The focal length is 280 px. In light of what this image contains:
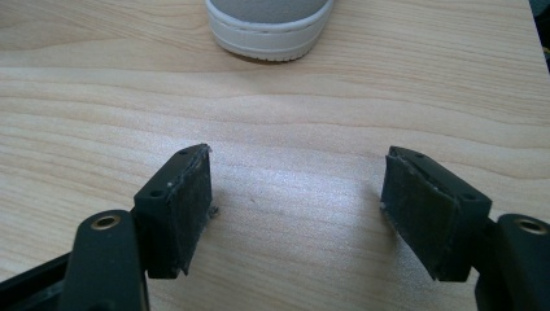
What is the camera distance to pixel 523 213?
105mm

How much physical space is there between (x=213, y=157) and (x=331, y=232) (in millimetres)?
55

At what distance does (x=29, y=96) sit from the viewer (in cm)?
12.9

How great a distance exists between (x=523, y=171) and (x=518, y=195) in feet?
0.039

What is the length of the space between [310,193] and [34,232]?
0.101 metres

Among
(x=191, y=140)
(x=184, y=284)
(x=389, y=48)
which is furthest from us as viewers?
(x=389, y=48)

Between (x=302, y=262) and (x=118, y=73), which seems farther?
(x=118, y=73)

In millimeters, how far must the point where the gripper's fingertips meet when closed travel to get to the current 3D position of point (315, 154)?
11

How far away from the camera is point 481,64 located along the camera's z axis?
0.142m

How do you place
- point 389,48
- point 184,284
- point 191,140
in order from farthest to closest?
1. point 389,48
2. point 191,140
3. point 184,284

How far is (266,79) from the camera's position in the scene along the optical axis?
135 millimetres

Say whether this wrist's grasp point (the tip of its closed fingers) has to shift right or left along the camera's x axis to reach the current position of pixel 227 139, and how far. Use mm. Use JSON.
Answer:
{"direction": "left", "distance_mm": 29}

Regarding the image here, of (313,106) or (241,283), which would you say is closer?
(241,283)

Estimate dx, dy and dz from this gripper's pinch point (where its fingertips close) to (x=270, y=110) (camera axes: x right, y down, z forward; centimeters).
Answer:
(-1.1, -2.6, 1.4)

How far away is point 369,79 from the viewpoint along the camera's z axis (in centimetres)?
13.6

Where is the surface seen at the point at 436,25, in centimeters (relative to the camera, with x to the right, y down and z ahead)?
(9.0, -7.2, 15.6)

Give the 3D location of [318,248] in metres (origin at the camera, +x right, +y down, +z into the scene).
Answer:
(0.015, 0.033, 0.098)

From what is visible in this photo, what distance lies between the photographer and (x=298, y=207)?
0.105 metres

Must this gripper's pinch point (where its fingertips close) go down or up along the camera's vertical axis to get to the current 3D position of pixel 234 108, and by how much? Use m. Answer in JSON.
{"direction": "up", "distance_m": 0.028}

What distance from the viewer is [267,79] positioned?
0.135 metres

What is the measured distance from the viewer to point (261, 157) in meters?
0.115

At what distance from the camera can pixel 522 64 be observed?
5.60 inches

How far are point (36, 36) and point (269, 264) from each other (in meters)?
0.168

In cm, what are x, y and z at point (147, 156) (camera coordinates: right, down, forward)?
(-5.2, 0.0, 11.5)

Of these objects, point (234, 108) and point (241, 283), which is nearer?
point (241, 283)

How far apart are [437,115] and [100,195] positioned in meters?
0.145

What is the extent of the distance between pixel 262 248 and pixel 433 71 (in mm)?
118
